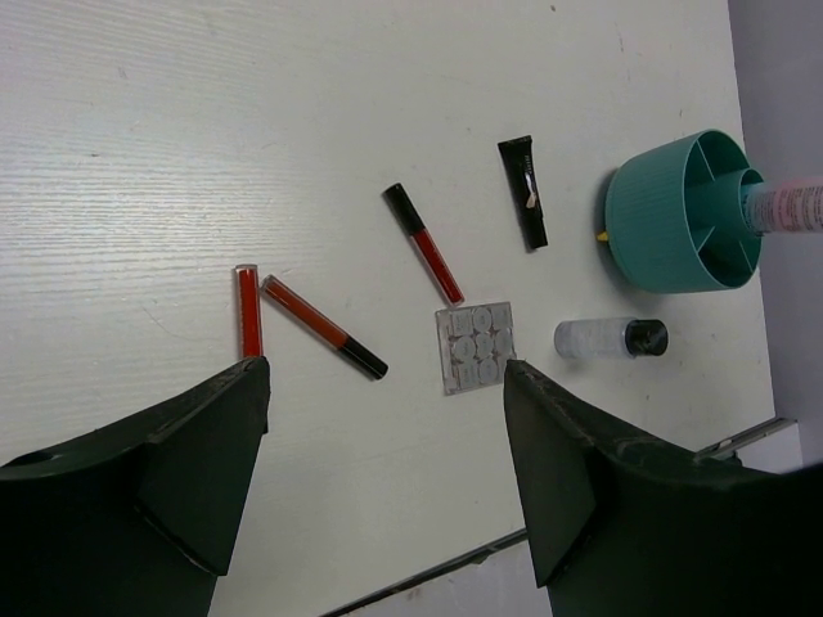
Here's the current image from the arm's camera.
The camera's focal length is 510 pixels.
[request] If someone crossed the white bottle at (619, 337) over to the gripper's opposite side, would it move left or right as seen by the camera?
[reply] Left
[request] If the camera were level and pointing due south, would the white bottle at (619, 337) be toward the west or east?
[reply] West
